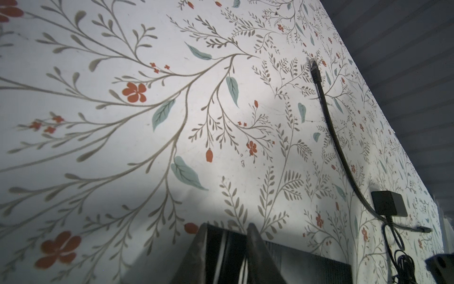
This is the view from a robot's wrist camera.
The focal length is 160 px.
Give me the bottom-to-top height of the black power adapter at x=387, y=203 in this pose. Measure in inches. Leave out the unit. 1.0
